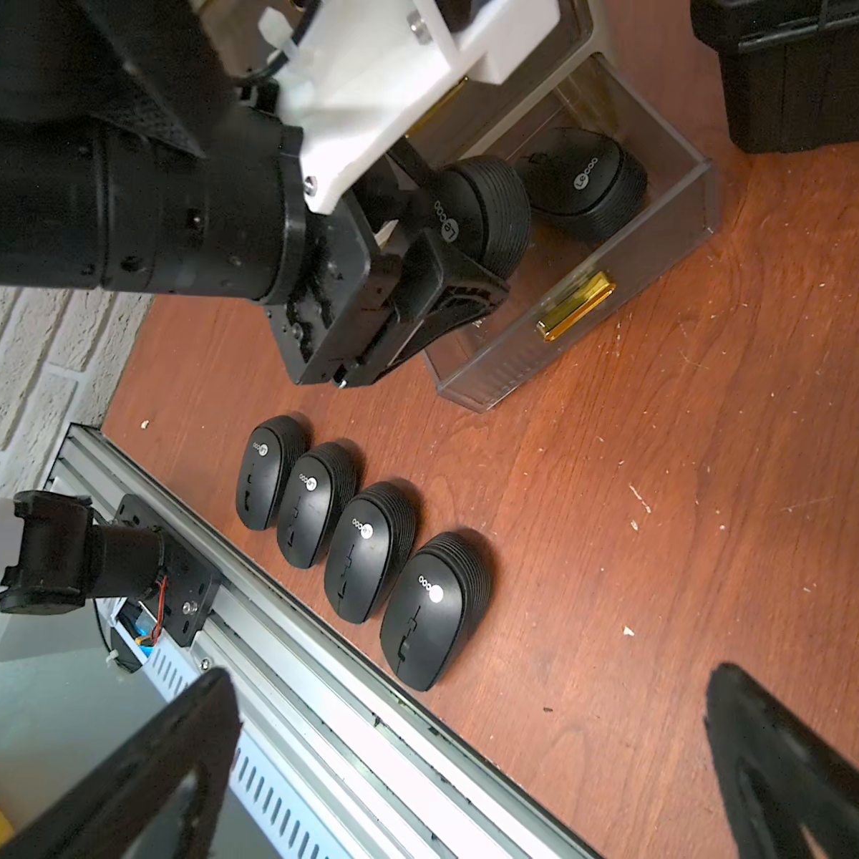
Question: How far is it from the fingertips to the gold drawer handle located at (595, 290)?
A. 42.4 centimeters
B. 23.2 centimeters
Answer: B. 23.2 centimeters

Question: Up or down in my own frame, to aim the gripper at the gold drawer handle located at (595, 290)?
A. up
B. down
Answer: A. up

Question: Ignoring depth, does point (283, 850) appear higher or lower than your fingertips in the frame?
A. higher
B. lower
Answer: B. lower

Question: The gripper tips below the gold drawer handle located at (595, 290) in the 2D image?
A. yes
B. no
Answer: A. yes

